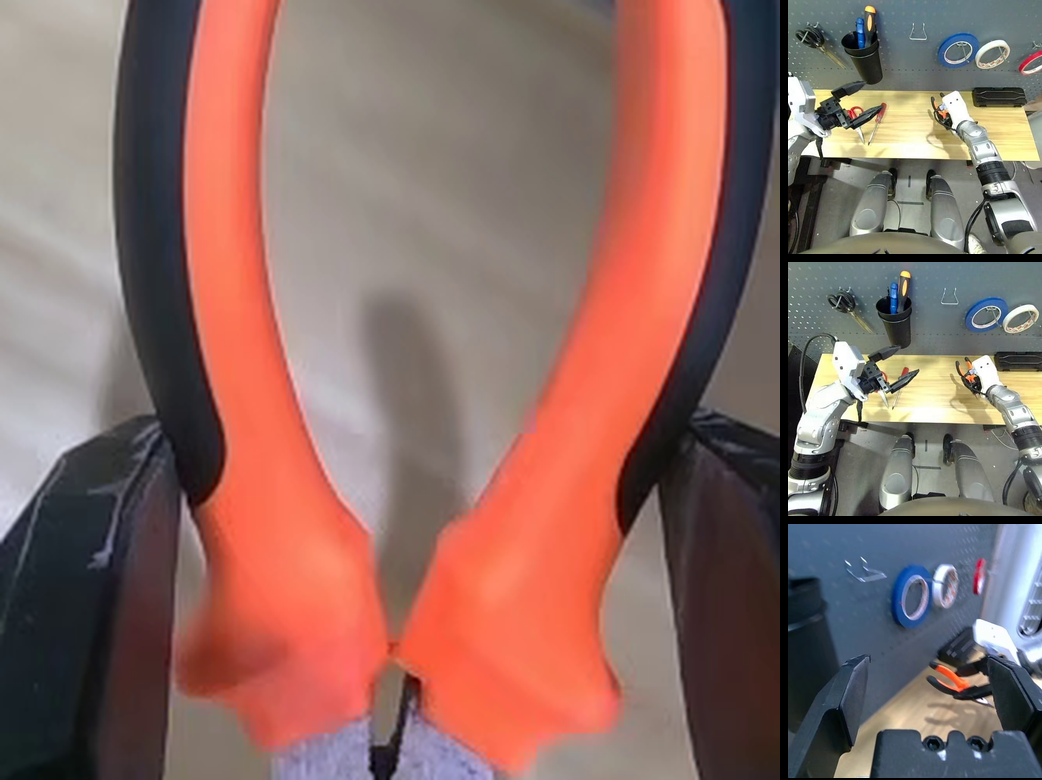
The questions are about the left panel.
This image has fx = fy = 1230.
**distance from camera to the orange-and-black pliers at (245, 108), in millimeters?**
106 mm from the camera.

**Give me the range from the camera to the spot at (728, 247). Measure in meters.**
0.111 m or so.

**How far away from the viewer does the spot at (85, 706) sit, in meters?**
That's 0.081 m.

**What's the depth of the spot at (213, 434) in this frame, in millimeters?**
Estimated at 110 mm.

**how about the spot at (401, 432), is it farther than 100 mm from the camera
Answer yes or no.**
Yes

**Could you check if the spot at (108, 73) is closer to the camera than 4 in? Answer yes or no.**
No

